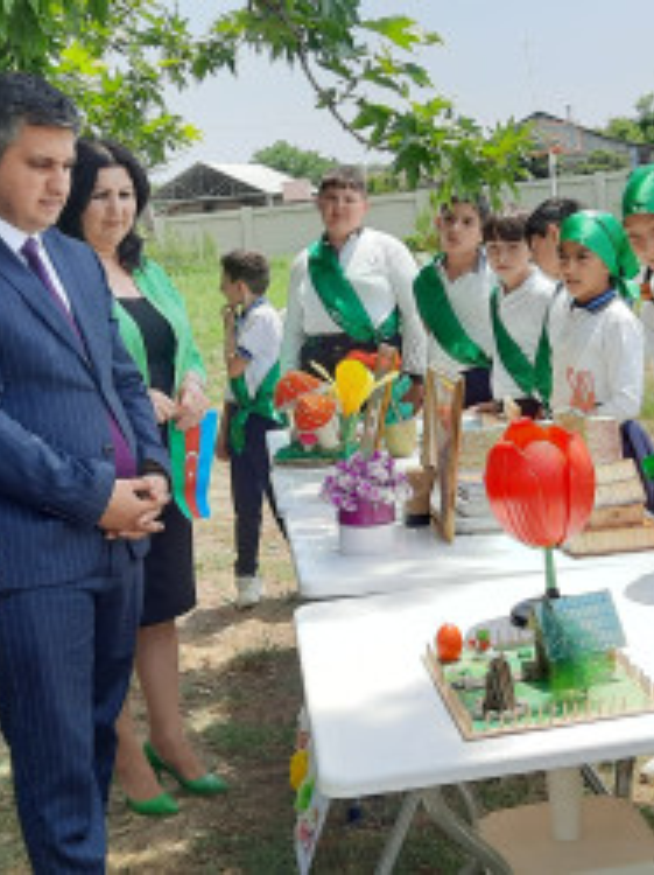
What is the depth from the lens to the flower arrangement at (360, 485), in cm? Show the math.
Edge pixels: (322, 482), (408, 482)
Physical size across the view ≈ 18.0 cm
Size in the image = 408 − 322 = 86 px
Focal length ≈ 1330 px
Depth = focal length × physical size / size in the image = 1330 × 18.0 / 86 = 278.4 cm
